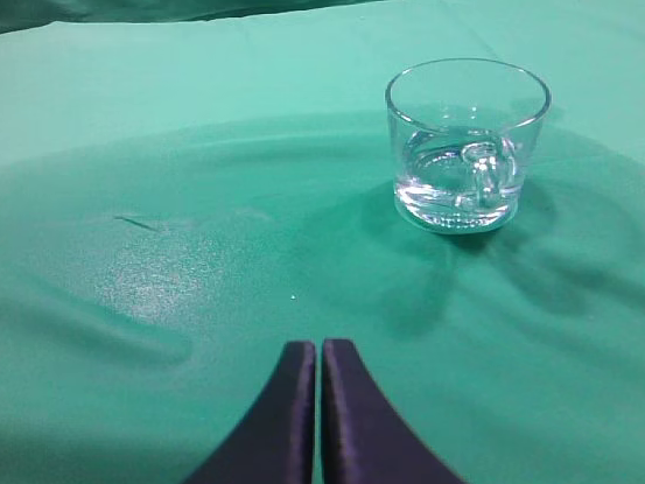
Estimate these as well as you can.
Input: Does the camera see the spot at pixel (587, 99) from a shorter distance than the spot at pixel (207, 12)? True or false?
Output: True
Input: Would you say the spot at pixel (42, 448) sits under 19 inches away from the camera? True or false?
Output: True
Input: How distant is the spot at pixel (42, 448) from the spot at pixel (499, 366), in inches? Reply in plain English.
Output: They're about 8.3 inches apart.
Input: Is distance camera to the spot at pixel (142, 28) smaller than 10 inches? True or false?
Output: False
